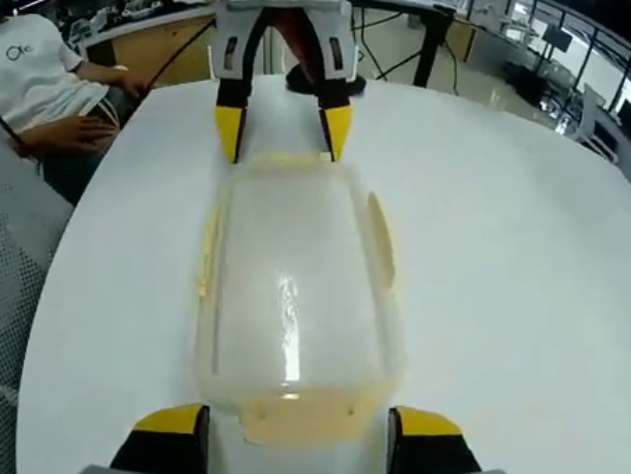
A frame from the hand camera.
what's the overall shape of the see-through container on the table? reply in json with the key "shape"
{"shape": "rounded rectangle"}
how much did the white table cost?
i can't tell what the table cost from a photo.
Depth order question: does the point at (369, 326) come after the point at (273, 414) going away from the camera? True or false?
true
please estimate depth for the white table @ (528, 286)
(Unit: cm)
19.4 centimeters
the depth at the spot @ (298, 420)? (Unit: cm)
12.5 centimeters
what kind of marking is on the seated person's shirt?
a dark printed logo
